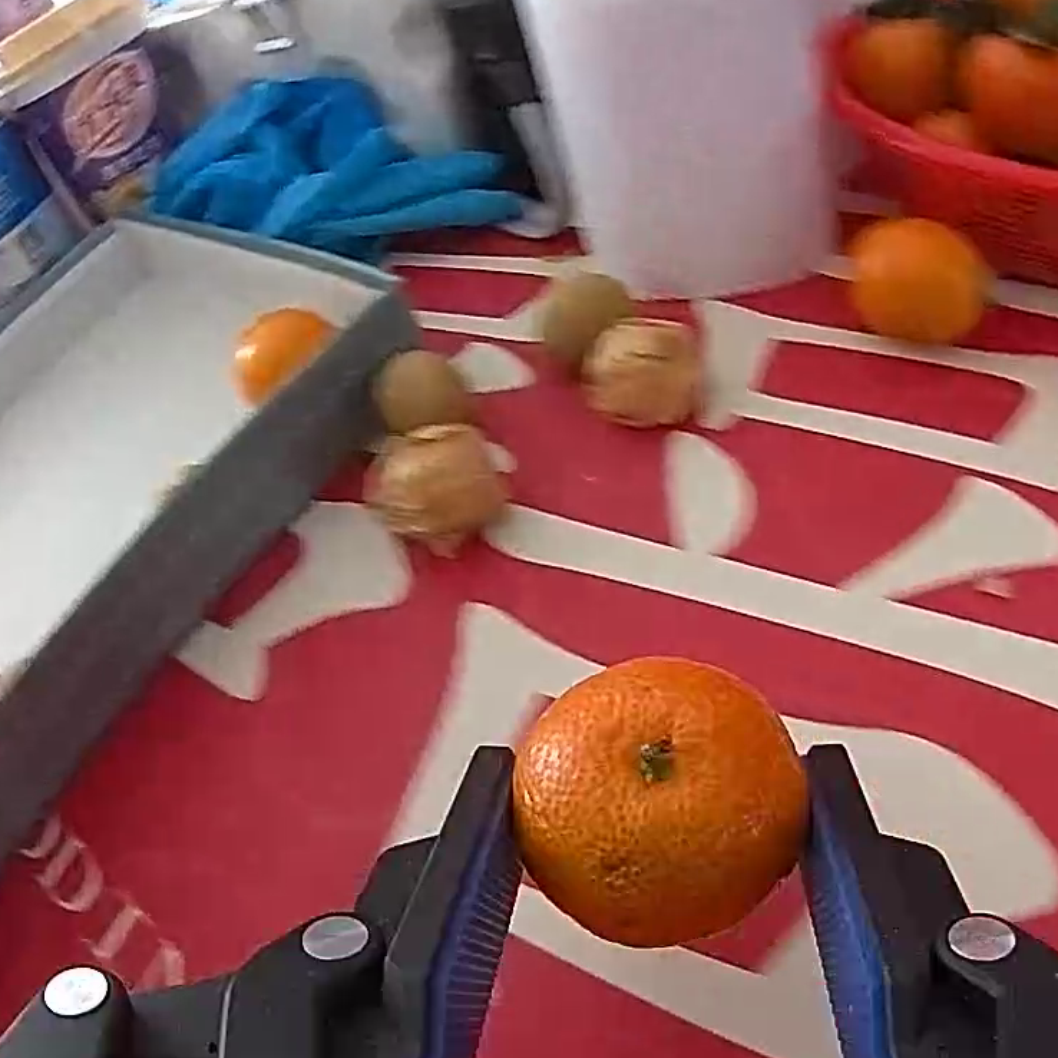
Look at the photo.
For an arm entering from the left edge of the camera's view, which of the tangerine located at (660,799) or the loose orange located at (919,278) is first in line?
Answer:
the tangerine
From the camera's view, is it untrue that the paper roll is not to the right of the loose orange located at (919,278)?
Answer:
no
